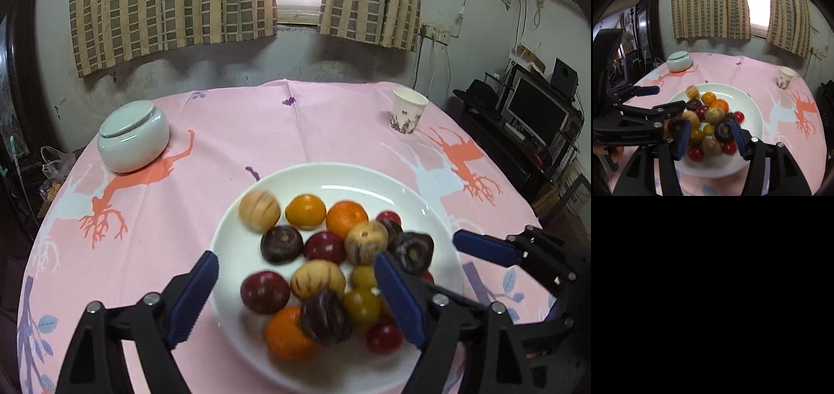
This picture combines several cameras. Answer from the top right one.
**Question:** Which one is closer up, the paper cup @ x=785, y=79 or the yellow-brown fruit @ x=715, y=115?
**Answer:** yellow-brown fruit

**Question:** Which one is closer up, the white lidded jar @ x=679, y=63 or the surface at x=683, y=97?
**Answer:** surface at x=683, y=97

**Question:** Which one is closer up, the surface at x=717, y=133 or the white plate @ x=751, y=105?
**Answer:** surface at x=717, y=133

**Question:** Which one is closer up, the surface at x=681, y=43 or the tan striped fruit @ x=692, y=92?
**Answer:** tan striped fruit @ x=692, y=92

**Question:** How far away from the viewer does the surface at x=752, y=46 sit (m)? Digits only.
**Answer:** 0.783

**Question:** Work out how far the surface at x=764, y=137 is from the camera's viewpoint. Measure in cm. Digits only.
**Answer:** 18.7

